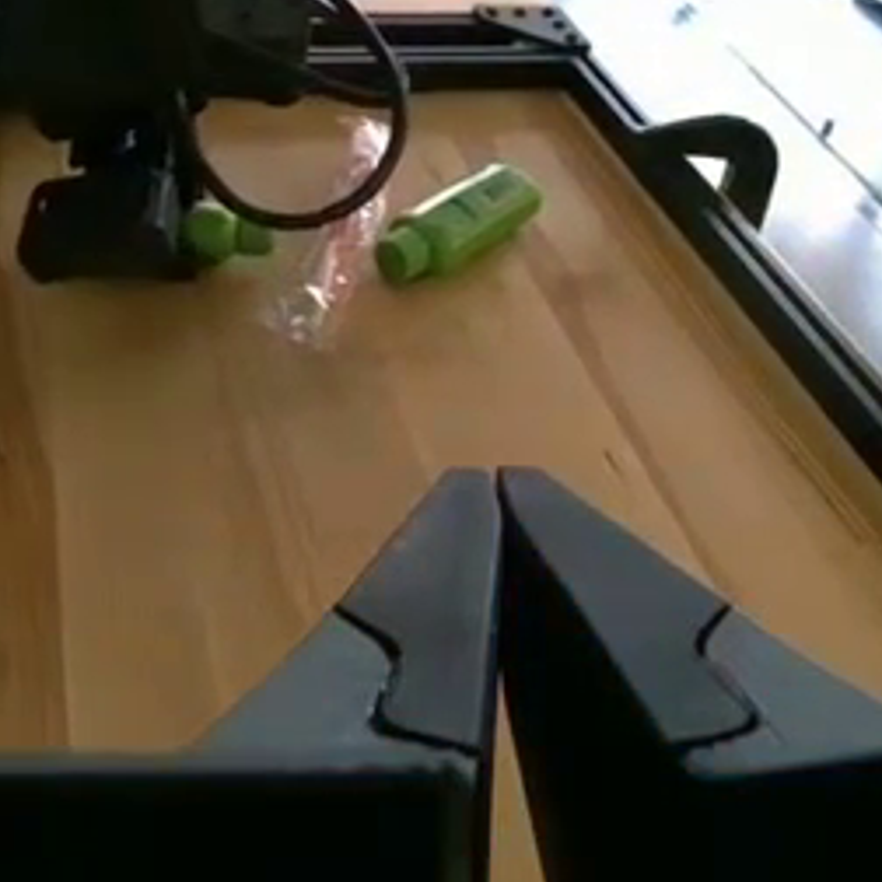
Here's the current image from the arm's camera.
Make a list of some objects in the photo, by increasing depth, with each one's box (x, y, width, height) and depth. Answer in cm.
1. clear plastic bag: [266, 119, 122, 227]; 52.8 cm
2. green bottle: [378, 164, 164, 123]; 54.6 cm

